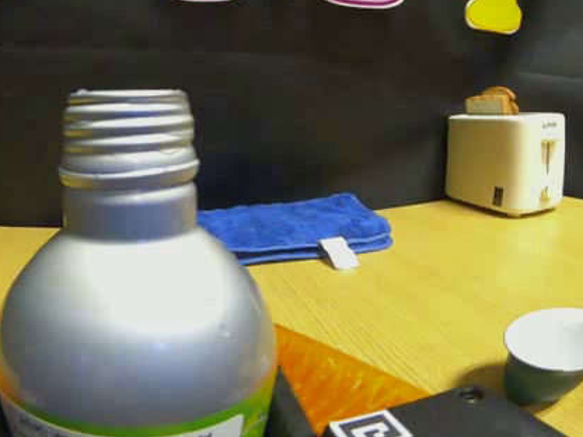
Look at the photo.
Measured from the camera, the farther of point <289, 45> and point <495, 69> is point <495, 69>.
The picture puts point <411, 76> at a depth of 61.0 centimeters.
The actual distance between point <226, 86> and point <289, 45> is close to 9.9 centimeters.
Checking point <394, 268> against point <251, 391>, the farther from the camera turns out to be point <394, 268>.
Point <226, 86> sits 50.8 centimeters from the camera.
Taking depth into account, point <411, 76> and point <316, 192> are 23.3 centimeters apart.
